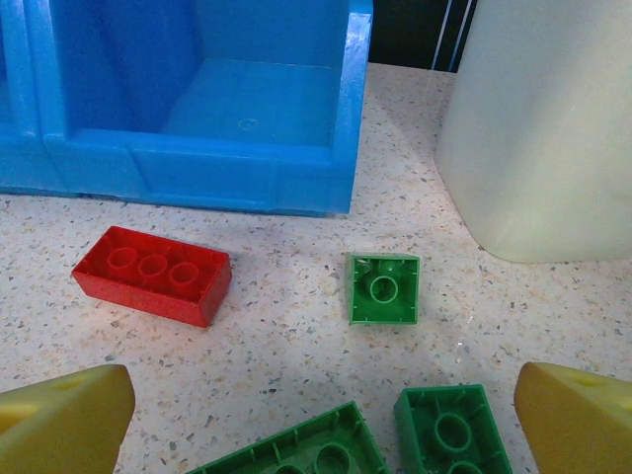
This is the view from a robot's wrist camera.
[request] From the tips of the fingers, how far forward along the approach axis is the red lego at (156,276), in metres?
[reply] I'd say 0.082 metres.
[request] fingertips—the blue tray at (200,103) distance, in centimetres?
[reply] Around 28.5 centimetres, I'd say.
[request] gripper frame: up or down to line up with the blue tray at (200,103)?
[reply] In the end effector's frame, the vertical direction toward the blue tray at (200,103) is up.
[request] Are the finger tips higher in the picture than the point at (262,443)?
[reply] Yes.
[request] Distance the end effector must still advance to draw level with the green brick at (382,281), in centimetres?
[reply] Looks like 9.0 centimetres.
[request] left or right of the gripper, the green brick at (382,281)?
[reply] Right, that's it.
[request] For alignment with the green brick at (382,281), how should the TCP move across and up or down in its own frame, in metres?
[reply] The sideways and vertical offset from the gripper's axis to the green brick at (382,281) is 0.029 metres to the right and 0.028 metres down.
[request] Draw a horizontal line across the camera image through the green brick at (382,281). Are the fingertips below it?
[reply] Yes.
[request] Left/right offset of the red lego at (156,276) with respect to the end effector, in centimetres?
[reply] 7.5 centimetres to the left to line up with the red lego at (156,276).
